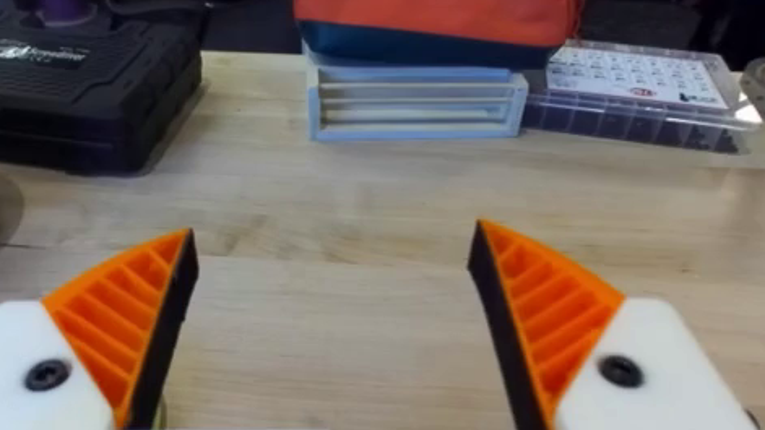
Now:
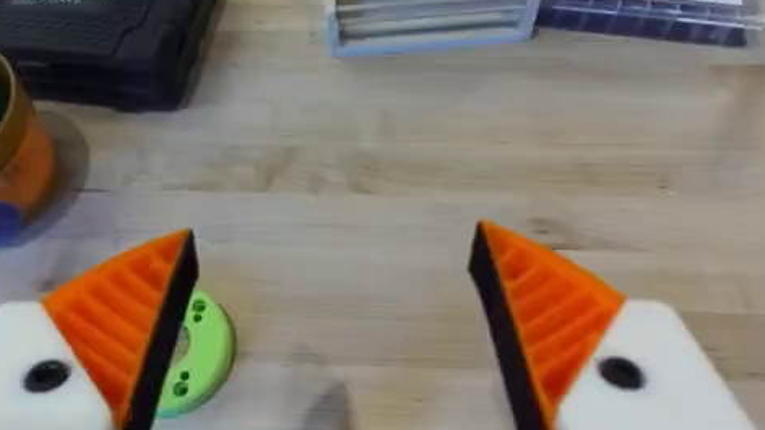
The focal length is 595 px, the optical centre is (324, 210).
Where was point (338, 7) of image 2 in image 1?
[321, 84]
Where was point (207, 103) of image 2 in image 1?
[170, 172]
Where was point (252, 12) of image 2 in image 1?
[231, 101]
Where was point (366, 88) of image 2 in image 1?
[346, 167]
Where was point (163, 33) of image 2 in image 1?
[132, 89]
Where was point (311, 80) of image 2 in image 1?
[287, 158]
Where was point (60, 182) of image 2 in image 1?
out of view
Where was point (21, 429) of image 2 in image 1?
on the gripper
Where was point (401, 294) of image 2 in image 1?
[387, 372]
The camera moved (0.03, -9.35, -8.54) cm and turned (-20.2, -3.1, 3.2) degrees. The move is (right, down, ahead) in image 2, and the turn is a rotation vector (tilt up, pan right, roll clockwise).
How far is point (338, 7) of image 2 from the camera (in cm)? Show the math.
Match in image 1: (321, 84)
Lens distortion: small
Corrected for the turn = (321, 84) rotated by (20.2, 3.1, -3.2) degrees = (341, -165)
Shift in y = -165 − 7 = -172 px
Pixels from centre = -165 − 210 = -375 px
Depth = (focal length × move down − pixels from centre × move ahead) ÷ shift = (595 × (-9.35) − (-375) × (-8.54)) ÷ (-172) = (-5563.25 − 3202.5) ÷ (-172) = -8765.75 ÷ (-172) = 51.0 cm
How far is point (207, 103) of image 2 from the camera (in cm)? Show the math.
Match in image 1: (170, 172)
Lens distortion: small
Corrected for the turn = (170, 172) rotated by (20.2, 3.1, -3.2) degrees = (184, -42)
Shift in y = -42 − 103 = -145 px
Pixels from centre = -42 − 210 = -252 px
Depth = (focal length × move down − pixels from centre × move ahead) ÷ shift = (595 × (-9.35) − (-252) × (-8.54)) ÷ (-145) = (-5563.25 − 2152.08) ÷ (-145) = -7715.33 ÷ (-145) = 53.2 cm
